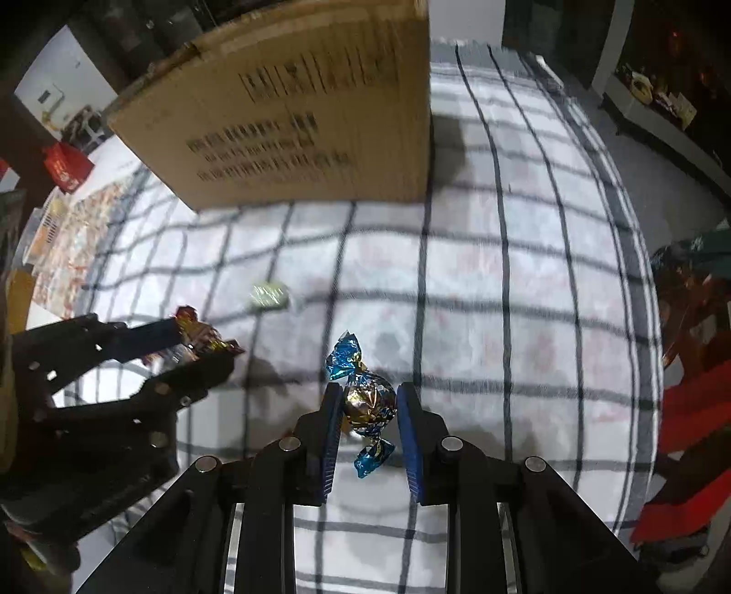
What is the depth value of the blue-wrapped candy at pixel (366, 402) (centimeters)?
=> 11.2 cm.
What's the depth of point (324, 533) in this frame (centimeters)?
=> 15.2 cm.
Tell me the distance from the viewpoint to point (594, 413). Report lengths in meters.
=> 0.146 m.
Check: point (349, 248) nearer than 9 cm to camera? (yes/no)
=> No.
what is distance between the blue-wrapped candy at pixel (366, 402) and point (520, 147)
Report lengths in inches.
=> 10.8 in.
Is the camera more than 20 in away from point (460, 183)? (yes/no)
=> No.
